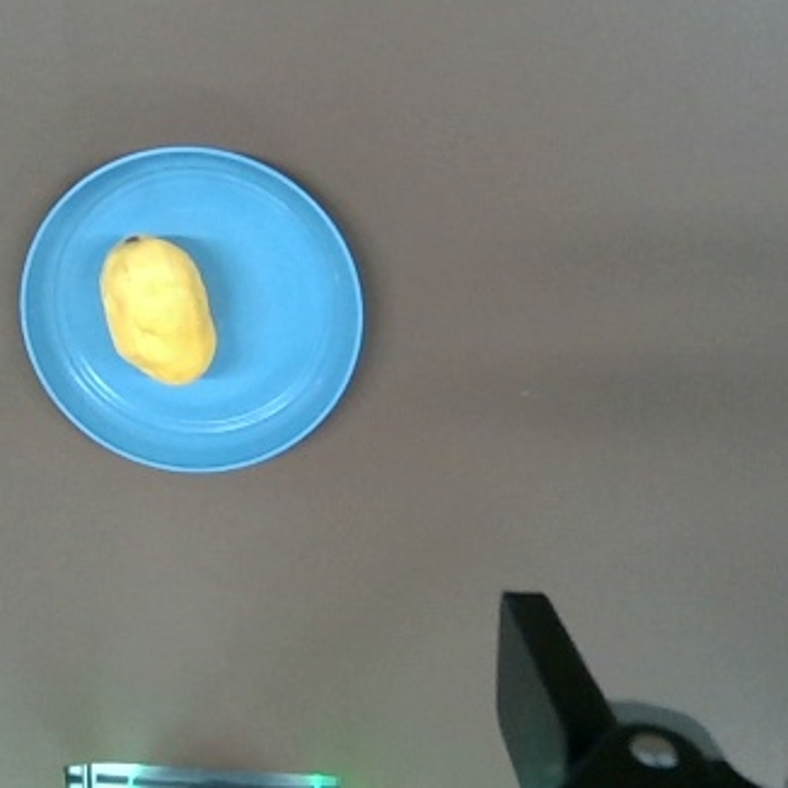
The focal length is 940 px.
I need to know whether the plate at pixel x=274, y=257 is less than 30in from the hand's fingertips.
Yes.
